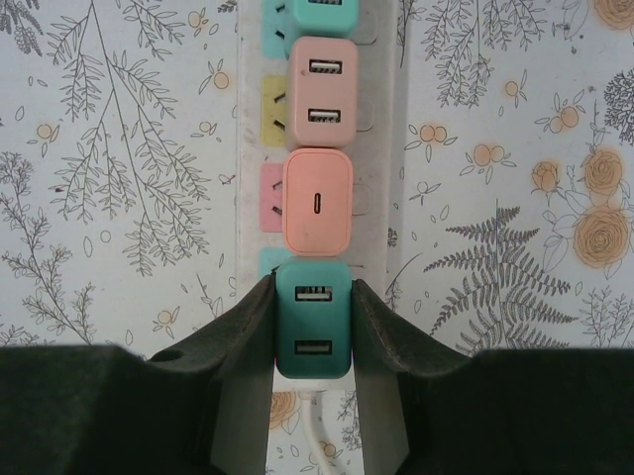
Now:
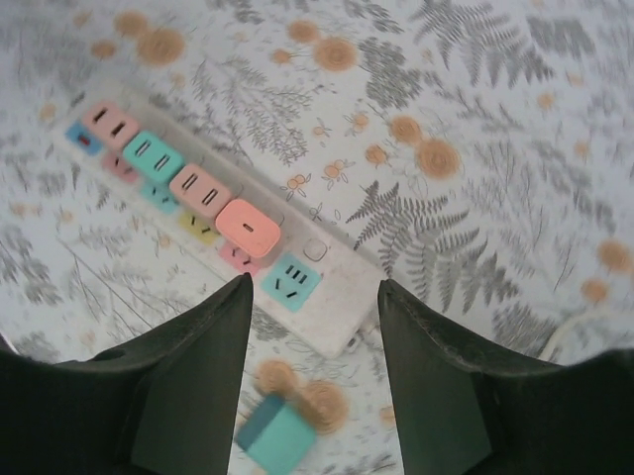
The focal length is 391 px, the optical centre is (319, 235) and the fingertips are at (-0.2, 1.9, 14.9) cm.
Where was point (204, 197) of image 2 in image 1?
[318, 107]
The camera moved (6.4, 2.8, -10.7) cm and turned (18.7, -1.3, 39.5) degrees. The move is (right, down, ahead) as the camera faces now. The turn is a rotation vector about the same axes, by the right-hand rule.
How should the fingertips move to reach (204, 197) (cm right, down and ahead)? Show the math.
Same point in image 1: (318, 107)
Lens distortion: small
With the camera's turn undone = (318, 107) rotated by (-18.7, 1.3, -39.5) degrees = (290, 255)
Disparity in x = 290 - 204 = 86 px
Pixels from centre = 290 - 319 = -29 px
Depth = (focal length * move right - pixels from centre * move ahead) / disparity = (391 * 6.4 - (-29) * (-10.7)) / 86 = (2502.4 - 310.3) / 86 = 2192.1 / 86 = 25.5 cm
Right of the camera = (x - centre x) * depth / focal length = (204 - 319) * 25.5 / 391 = -7.5 cm
Down from the camera = (y - centre y) * depth / focal length = (197 - 235) * 25.5 / 391 = -2.5 cm
From the fingertips = (right, down, depth) - fingertips = (-7.5, -2.5, 25.5) - (-0.2, 1.9, 14.9) = (-7.3, -4.4, 10.6) cm
Between the fingers? no
